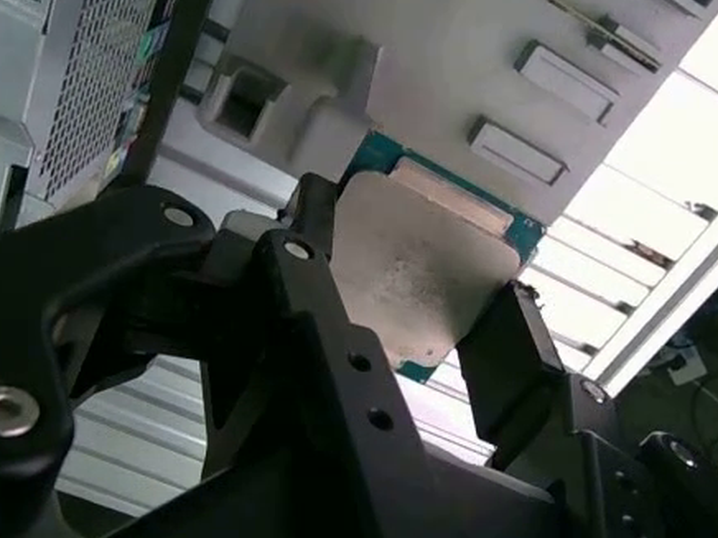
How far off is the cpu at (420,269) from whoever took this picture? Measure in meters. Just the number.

0.144

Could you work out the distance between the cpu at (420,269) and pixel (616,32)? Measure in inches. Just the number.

9.4

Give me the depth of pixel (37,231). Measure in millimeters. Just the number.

86

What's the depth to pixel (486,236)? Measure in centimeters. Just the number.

14.0

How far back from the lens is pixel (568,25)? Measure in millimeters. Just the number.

342

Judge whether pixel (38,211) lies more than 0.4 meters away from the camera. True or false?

false

